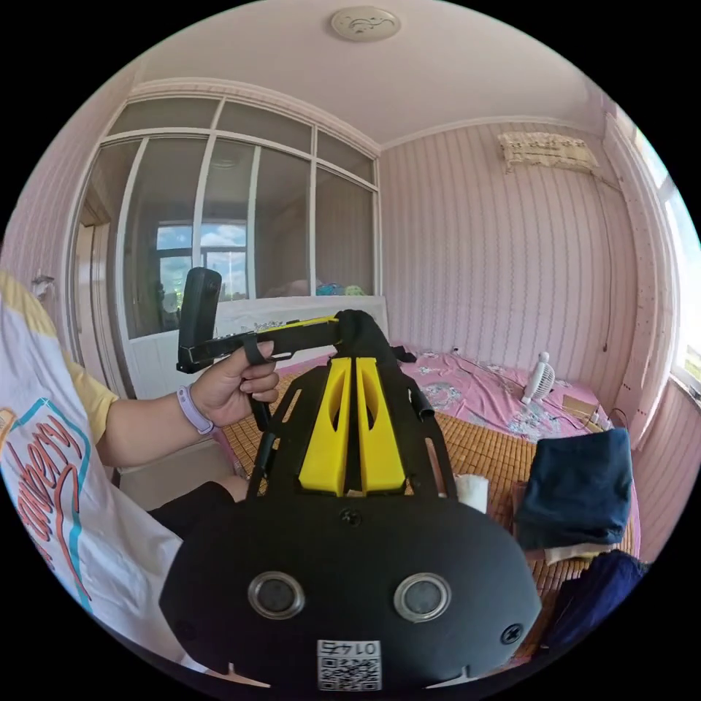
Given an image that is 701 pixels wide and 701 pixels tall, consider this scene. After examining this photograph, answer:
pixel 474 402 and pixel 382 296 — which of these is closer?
pixel 474 402

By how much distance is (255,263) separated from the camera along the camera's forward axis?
1.306 metres

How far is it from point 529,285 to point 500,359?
0.712m

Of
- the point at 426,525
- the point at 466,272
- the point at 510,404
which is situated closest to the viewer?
the point at 426,525

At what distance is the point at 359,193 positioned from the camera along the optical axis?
1767mm

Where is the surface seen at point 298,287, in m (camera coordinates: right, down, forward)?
(-0.435, -0.575, 1.577)

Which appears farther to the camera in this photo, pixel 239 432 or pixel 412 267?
pixel 412 267

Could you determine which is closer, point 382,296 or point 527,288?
point 527,288

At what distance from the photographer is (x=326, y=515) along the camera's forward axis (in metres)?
0.044

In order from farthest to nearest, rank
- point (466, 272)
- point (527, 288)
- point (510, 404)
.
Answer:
1. point (466, 272)
2. point (527, 288)
3. point (510, 404)

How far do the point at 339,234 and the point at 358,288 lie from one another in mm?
591

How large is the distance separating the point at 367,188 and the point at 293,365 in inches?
78.54

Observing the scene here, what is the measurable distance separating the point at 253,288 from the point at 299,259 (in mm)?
453

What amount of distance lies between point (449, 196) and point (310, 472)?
7.544ft

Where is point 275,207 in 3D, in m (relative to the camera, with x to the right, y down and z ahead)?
(-0.586, -1.157, 1.267)

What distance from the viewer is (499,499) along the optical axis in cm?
42.3

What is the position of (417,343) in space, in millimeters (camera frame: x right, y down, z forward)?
(712, -156, 2144)

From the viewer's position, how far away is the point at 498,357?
5.219ft

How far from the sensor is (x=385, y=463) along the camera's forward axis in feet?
0.205

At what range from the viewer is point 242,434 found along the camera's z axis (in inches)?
29.81

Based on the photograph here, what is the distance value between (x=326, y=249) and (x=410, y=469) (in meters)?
1.964

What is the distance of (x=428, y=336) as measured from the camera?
2028 mm

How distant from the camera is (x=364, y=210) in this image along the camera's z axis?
1.883 m
